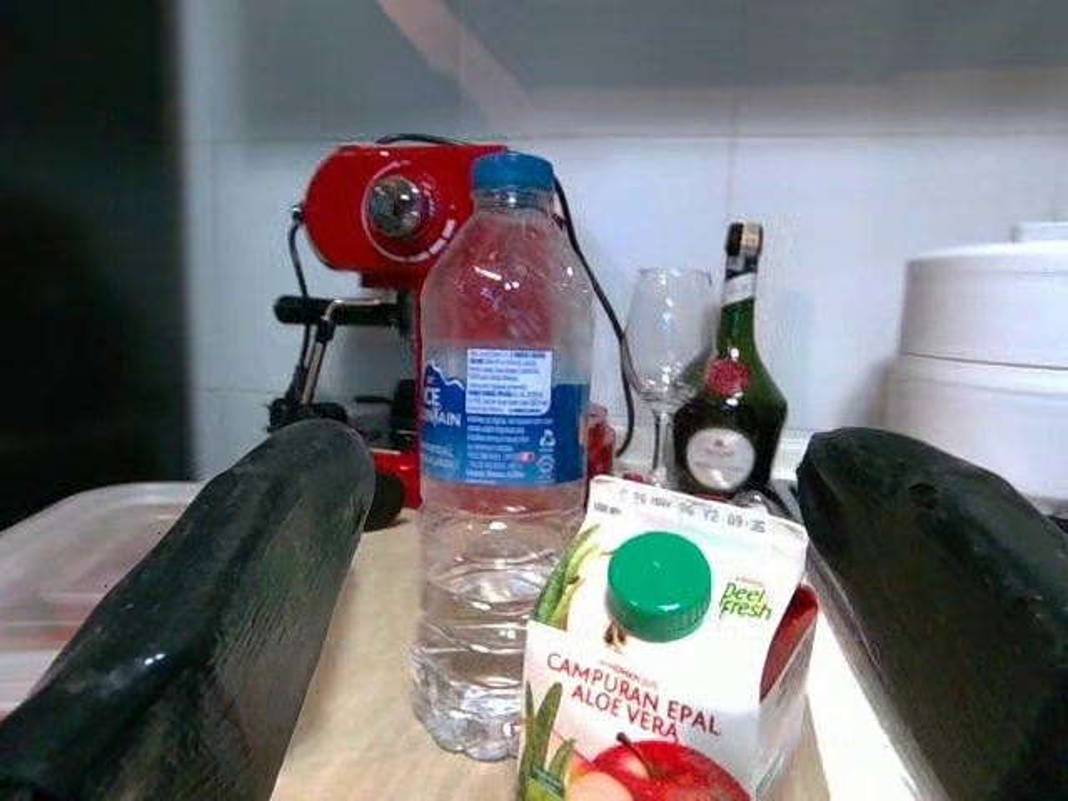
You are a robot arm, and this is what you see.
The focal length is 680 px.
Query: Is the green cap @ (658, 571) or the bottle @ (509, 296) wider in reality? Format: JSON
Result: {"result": "bottle"}
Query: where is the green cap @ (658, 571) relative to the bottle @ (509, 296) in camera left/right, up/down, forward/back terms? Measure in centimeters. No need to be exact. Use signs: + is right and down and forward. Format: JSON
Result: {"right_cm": 4, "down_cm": 8, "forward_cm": -5}
